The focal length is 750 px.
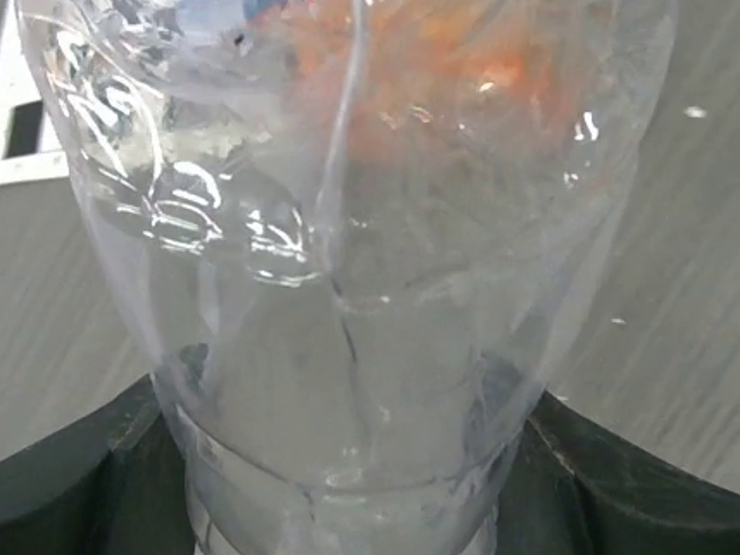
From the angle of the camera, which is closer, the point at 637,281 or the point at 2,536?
the point at 2,536

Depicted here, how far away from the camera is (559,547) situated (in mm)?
85

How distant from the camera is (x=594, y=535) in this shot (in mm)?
74

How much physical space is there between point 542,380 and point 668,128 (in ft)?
0.338

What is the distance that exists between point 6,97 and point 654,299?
42.9 cm

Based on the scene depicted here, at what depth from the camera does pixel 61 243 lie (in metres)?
0.432

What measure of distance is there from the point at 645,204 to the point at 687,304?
0.039m

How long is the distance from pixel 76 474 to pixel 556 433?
0.060 meters

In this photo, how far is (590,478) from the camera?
3.28 inches

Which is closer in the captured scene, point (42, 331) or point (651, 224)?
point (651, 224)

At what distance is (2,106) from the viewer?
19.21 inches

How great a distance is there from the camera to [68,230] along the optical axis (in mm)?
431

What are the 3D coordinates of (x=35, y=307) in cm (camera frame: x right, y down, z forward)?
(-19.7, 1.8, 43.2)

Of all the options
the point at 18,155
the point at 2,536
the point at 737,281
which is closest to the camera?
the point at 2,536

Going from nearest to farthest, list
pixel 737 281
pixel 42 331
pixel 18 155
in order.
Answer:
pixel 737 281
pixel 42 331
pixel 18 155

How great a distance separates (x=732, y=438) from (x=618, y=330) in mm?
51

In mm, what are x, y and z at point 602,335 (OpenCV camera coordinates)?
(84, 21, 272)

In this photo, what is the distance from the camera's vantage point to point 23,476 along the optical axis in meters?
0.082

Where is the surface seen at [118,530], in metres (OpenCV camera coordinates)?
(-0.030, 0.030, 0.087)

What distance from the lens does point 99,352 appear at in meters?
0.399

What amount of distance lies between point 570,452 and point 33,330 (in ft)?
1.324

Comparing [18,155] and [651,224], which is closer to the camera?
[651,224]

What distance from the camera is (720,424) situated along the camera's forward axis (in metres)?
0.248
